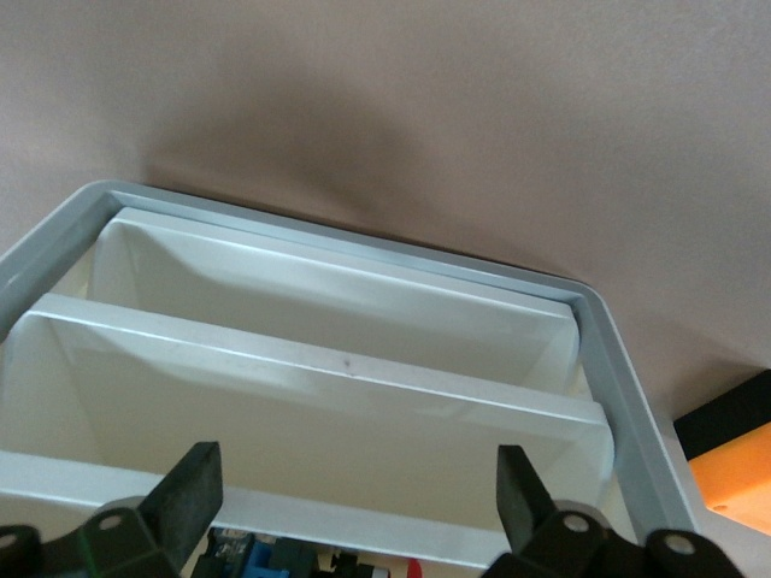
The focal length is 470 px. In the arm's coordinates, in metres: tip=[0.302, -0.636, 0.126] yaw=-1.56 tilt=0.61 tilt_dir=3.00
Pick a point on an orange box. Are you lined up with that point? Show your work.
Orange box: at (731, 475)
Spot straight below the gripper: (360, 470)
Gap right in the image ≈ 0.218 m
Gap up in the image ≈ -0.125 m
Image right, in the arm's axes = (cos(yaw), sin(yaw)) = (cos(-1.56), sin(-1.56)) = (0.011, -1.000)
Image up, in the arm's axes = (-sin(yaw), cos(yaw)) = (1.000, 0.011)
Move = gap right × image right + gap up × image up = 0.218 × (0.011, -1.000) + (-0.125) × (1.000, 0.011) = (-0.123, -0.219) m
Target = tip + move = (0.302, -0.636) + (-0.123, -0.219) = (0.179, -0.855) m
Length of the move = √((-0.123)² + (-0.219)²) = 0.251 m
Lined up (within 0.02 m)? 0.251 ≥ 0.02, so no
